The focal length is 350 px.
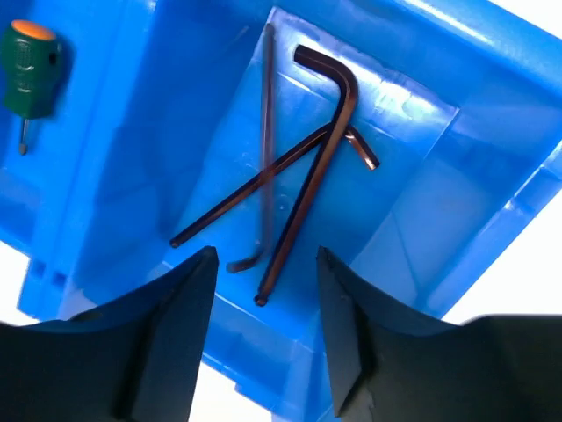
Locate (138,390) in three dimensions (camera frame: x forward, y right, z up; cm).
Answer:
(7.0, -2.9, -3.6)

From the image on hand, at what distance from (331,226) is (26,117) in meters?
0.224

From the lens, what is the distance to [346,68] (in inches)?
7.83

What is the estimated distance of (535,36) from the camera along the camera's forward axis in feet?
0.338

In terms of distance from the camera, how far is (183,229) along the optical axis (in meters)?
0.260

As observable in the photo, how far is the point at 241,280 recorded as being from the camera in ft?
0.872

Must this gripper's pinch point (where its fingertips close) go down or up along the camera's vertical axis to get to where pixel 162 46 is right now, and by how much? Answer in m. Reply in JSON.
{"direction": "up", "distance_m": 0.080}

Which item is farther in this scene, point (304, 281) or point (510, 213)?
point (304, 281)

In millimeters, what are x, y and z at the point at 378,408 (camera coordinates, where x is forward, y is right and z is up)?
(68, 19, -38)

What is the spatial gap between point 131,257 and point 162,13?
142mm

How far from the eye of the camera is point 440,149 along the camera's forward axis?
0.640 ft

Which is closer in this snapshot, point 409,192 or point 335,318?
point 335,318

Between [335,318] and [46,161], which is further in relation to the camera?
[46,161]

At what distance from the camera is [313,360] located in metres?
0.229

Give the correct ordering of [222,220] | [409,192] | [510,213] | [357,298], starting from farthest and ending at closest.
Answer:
[222,220]
[409,192]
[510,213]
[357,298]

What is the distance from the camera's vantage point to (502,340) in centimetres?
3.3

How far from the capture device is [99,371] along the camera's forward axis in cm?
5.6

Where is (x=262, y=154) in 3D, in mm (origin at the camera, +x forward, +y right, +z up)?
(230, -12, 41)

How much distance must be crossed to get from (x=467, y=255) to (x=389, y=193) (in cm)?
10.4

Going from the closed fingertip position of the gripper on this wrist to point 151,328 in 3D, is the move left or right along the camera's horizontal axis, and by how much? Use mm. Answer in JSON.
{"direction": "left", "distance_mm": 23}

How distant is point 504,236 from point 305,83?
0.143 meters

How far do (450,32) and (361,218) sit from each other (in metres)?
0.135

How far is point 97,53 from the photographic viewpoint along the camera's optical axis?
4.77 inches

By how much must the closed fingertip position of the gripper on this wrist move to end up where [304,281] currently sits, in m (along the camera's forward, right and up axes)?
(0.105, 0.023, -0.032)

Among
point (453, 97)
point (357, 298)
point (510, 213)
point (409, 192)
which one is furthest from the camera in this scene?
point (409, 192)

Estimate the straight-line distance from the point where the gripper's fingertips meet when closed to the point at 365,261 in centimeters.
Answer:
9.2

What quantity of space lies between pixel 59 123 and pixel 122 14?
0.179 m
